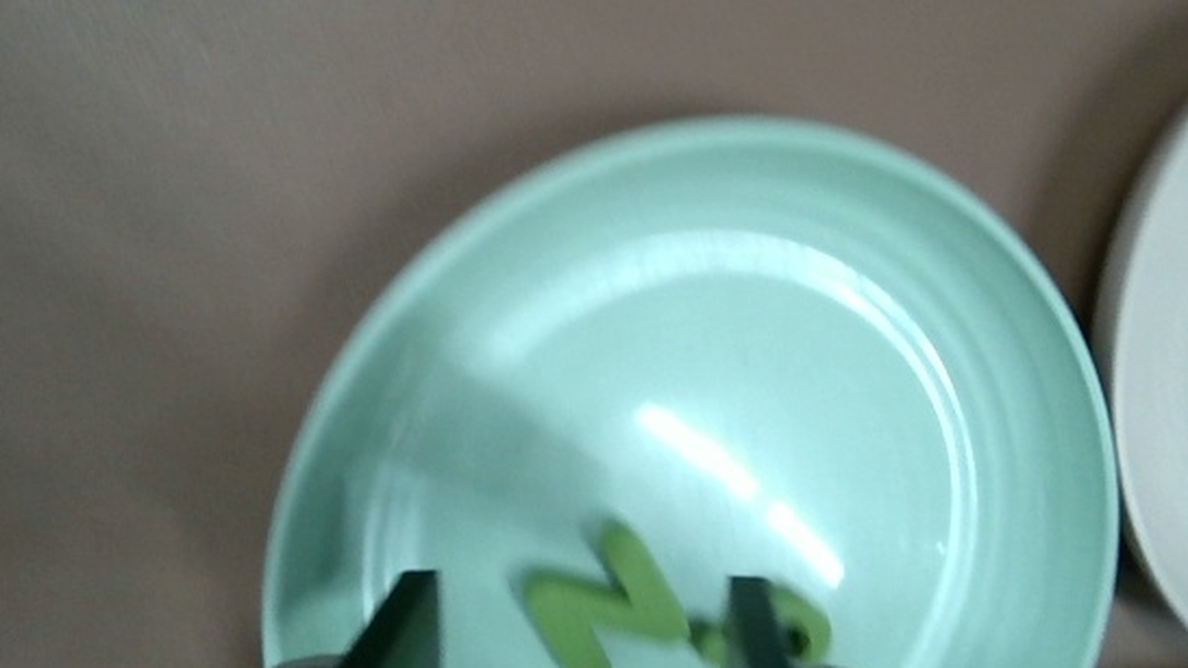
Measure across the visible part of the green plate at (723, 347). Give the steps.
True size ≈ 18.6 cm
Opposite edges: (267, 580), (1092, 374)
Apparent size = √((1092 − 267)² + (580 − 374)²) = 850 px
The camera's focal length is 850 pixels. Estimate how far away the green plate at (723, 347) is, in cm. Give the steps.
Depth = focal length × true size / apparent size = 850 × 18.6 / 850 = 18.6 cm
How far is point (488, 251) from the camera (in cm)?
17.0
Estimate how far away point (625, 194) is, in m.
0.178
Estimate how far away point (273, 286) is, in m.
0.177
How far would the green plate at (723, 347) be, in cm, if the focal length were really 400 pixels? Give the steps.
Depth = focal length × true size / apparent size = 400 × 18.6 / 850 = 8.8 cm
